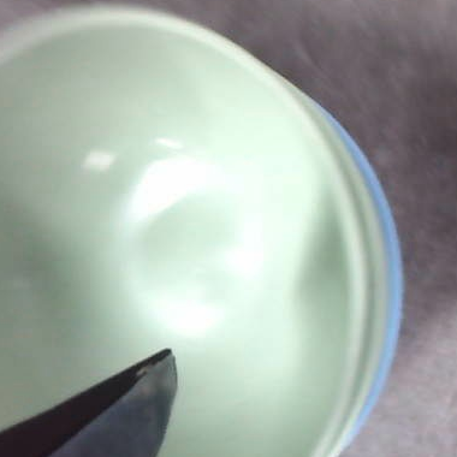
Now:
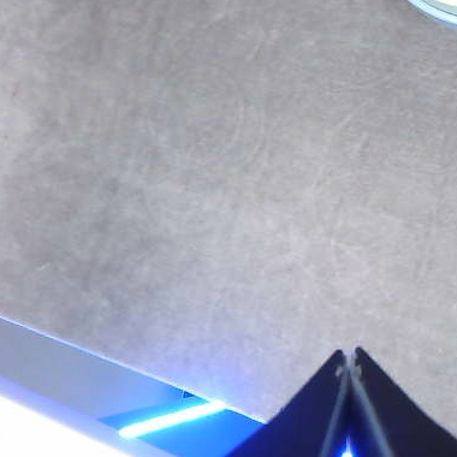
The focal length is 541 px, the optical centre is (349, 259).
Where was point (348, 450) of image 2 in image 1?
moved
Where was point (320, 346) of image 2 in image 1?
out of view
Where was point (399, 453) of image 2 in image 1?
on the gripper
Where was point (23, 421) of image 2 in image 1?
out of view
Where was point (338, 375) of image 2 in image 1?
on the gripper
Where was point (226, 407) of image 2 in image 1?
out of view
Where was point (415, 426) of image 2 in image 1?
on the gripper
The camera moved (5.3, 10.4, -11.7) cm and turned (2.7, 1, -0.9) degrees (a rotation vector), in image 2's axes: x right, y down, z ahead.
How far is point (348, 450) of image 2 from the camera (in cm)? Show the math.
In image 1: it moved, so can't triangulate
Estimated depth ≈ 12.2 cm
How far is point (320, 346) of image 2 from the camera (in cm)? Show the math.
In image 1: out of view, so can't triangulate
Estimated depth ≈ 31.3 cm
